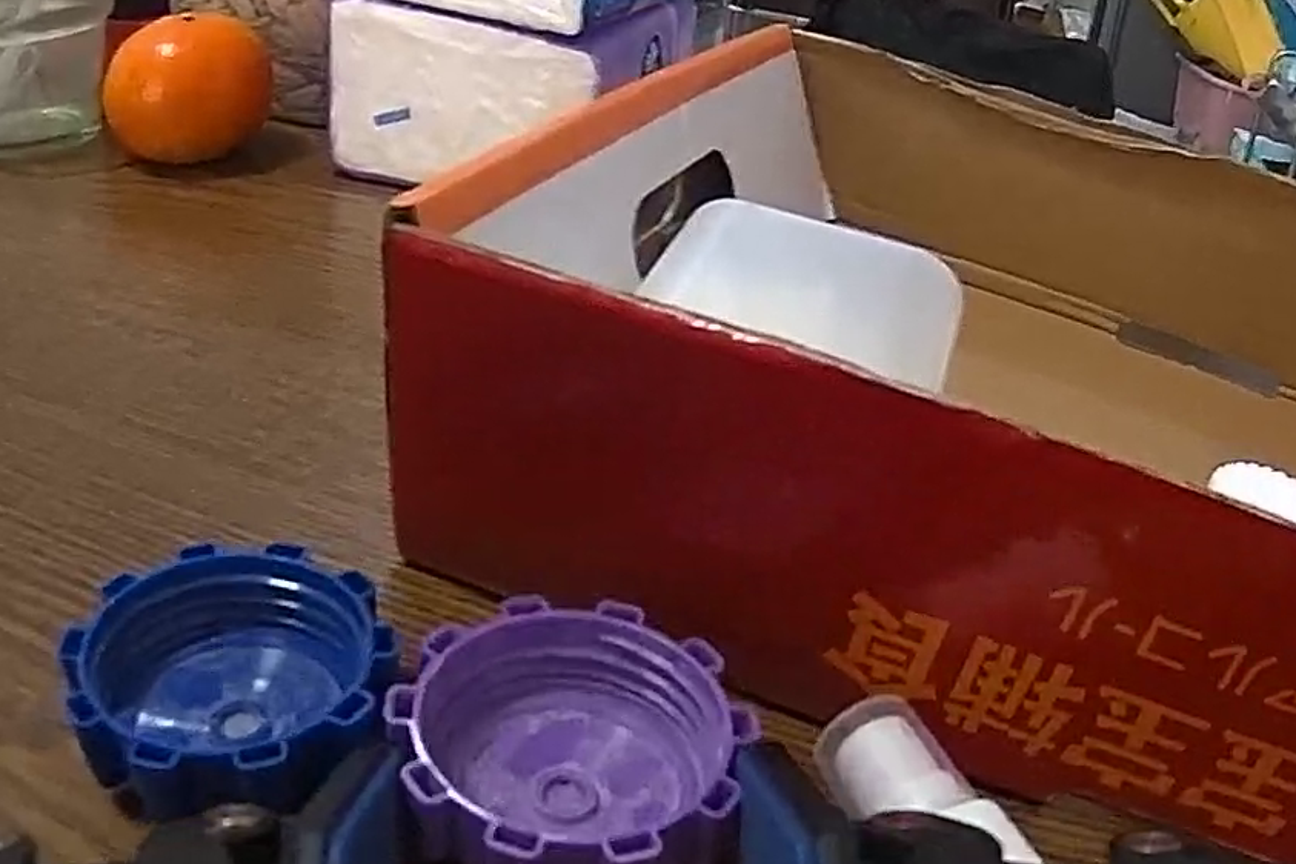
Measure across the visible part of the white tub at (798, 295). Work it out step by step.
True size ~ 6.0 cm
Edge pixels: (675, 239), (957, 334)
Apparent size = sqrt((957 - 675)**2 + (334 - 239)**2) = 298 px
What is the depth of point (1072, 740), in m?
0.170
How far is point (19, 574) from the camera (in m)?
0.209
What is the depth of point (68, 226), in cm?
34.7
